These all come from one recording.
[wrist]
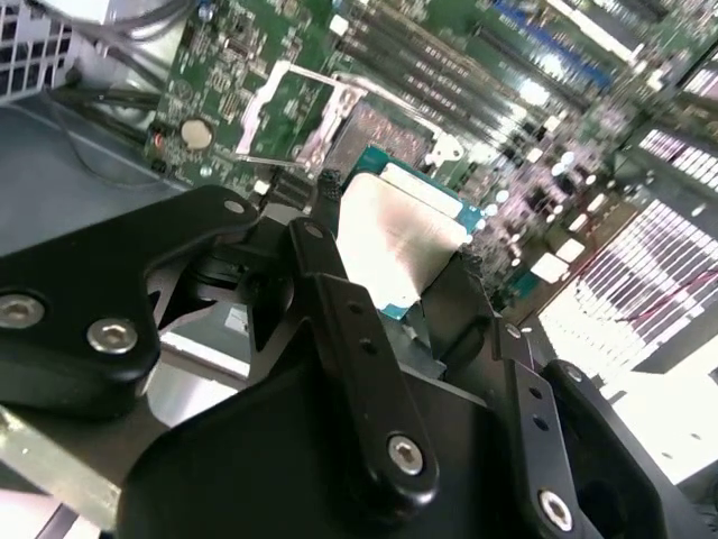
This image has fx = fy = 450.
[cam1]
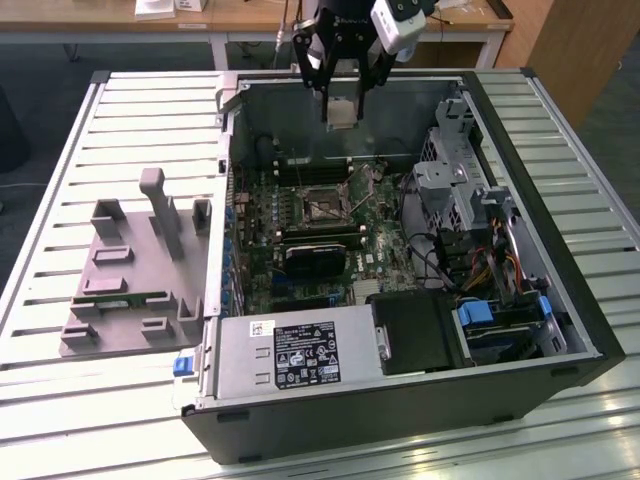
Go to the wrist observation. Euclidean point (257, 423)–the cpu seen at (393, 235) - 3.5 inches
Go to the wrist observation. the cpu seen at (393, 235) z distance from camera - 5.7 inches
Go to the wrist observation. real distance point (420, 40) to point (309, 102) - 3.1 inches
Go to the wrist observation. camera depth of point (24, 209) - 9.7 inches
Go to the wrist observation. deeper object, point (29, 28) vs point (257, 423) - Point (29, 28)
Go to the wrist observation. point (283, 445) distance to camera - 2.5 inches
